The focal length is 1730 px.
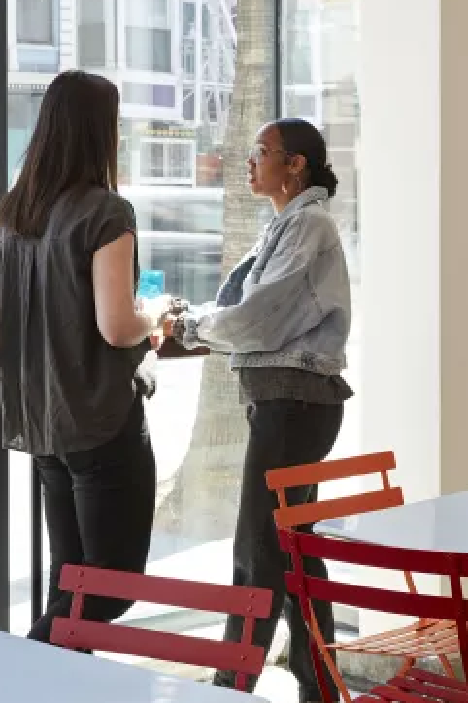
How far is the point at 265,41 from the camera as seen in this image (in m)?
6.33

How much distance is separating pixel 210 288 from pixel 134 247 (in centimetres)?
158

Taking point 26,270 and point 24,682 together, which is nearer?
point 24,682

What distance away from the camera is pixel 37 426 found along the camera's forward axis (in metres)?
4.72

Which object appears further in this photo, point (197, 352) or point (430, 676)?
point (197, 352)

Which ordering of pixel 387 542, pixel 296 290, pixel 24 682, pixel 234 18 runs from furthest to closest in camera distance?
pixel 234 18 > pixel 296 290 > pixel 387 542 > pixel 24 682

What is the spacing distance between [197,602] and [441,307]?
7.79 ft

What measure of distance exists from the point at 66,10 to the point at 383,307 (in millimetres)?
1438

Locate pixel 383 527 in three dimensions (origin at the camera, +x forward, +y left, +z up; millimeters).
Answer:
(4222, -362, -425)

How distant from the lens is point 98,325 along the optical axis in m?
4.62

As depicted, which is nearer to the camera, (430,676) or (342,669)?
(430,676)

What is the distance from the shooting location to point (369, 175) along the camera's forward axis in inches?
227

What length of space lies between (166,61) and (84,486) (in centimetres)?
190

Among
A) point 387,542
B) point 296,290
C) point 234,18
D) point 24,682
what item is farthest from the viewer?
point 234,18

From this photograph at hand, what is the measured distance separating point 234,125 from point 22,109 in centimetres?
101

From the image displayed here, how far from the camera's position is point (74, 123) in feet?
15.0

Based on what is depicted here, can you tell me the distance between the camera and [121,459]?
4.70 m

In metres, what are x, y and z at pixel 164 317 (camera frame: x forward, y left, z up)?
(5.13, 0.21, 0.10)

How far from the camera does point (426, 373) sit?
5.64m

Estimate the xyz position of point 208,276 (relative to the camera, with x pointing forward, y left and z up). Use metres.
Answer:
(6.23, 0.09, 0.27)

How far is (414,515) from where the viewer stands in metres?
4.39

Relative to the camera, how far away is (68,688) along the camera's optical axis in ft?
9.75

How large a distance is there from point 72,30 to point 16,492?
152 cm
